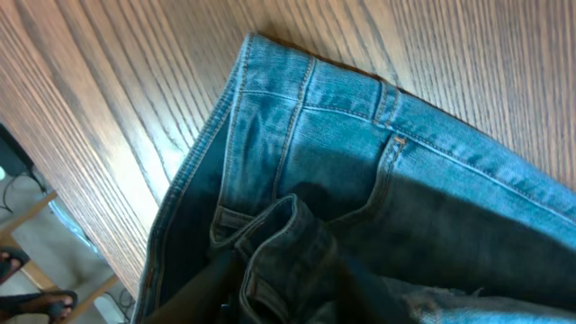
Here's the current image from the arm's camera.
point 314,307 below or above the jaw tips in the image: Below.
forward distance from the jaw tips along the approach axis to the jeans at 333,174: 9.3 centimetres.
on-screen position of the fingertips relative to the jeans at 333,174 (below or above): Below.
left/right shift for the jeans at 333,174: Right: 2.9 centimetres.
